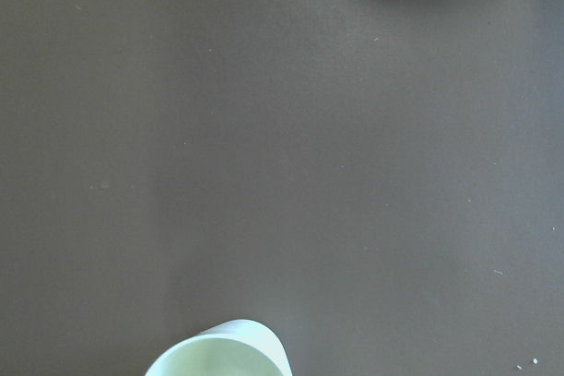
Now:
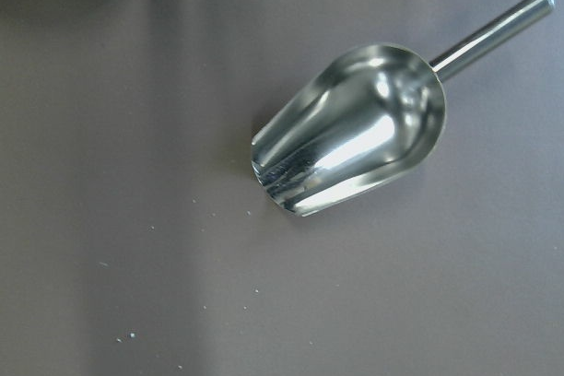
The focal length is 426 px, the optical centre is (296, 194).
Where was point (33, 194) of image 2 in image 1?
[416, 190]
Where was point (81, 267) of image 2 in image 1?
[472, 276]
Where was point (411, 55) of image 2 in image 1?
out of view
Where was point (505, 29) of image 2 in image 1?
out of view
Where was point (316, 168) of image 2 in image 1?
out of view
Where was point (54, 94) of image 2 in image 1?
[437, 77]
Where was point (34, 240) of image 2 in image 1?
[417, 243]
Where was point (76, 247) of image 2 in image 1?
[465, 252]
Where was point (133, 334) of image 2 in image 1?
[535, 360]
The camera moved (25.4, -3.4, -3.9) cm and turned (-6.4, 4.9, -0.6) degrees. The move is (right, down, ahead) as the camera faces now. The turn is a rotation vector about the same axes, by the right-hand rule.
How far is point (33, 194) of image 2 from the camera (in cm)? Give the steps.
Match in image 1: (416, 190)
Lens distortion: small
Without the rotation = (416, 190) rotated by (6.4, -4.9, 0.6) degrees = (378, 144)
Parallax in x = 378 - 33 = 345 px
Pixels from centre = 378 - 296 = 82 px
Depth = (focal length * move right - pixels from centre * move ahead) / parallax = (426 * 25.4 - 82 * (-3.9)) / 345 = (10820.4 - (-319.8)) / 345 = 11140.2 / 345 = 32.3 cm
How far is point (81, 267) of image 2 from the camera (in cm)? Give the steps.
Match in image 1: (472, 276)
Lens distortion: small
Without the rotation = (472, 276) rotated by (6.4, -4.9, 0.6) degrees = (428, 227)
Parallax in x = 428 - 81 = 347 px
Pixels from centre = 428 - 296 = 132 px
Depth = (focal length * move right - pixels from centre * move ahead) / parallax = (426 * 25.4 - 132 * (-3.9)) / 347 = (10820.4 - (-514.8)) / 347 = 11335.2 / 347 = 32.7 cm
